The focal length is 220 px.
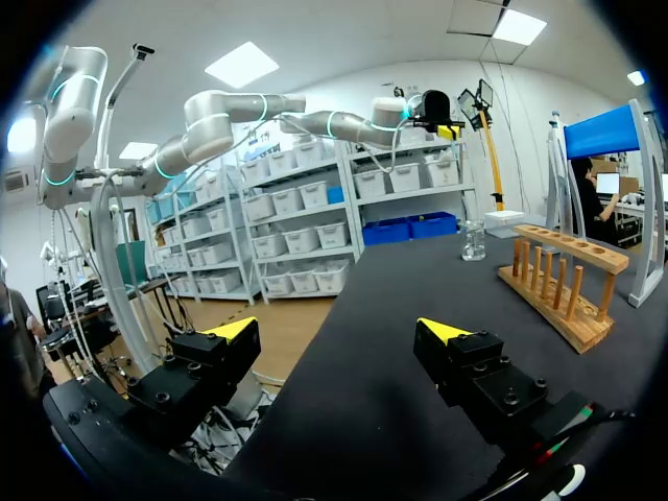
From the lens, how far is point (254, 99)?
497mm

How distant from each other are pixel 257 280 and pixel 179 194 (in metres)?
1.881

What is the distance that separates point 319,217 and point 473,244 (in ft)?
7.213

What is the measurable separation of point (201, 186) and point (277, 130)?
4.001 feet

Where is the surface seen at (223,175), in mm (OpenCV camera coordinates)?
(-1313, -778, 2202)

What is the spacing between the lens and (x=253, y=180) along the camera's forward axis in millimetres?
2196

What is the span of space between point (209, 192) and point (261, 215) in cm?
93.6

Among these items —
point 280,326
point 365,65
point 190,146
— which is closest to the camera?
point 190,146

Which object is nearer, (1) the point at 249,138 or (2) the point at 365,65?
(2) the point at 365,65

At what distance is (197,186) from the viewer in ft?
8.008

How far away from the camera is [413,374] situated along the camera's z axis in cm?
17.0

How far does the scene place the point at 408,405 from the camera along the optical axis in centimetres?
13.5

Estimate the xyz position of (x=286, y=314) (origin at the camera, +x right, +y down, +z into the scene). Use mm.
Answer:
(-515, 704, 2071)

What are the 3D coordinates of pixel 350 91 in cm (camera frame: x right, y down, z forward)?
(14.2, -184.5, 220.7)

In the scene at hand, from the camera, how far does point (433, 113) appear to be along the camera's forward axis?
0.431 meters

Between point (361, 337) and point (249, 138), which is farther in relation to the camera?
point (249, 138)

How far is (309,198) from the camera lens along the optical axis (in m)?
2.106

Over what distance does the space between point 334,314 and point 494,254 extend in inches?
15.46

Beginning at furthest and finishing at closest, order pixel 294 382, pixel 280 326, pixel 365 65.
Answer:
pixel 365 65, pixel 280 326, pixel 294 382

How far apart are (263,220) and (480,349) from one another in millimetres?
2308

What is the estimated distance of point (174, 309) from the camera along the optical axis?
8.145ft

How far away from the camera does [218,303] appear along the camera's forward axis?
265.6cm

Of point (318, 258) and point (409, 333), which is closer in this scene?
point (409, 333)
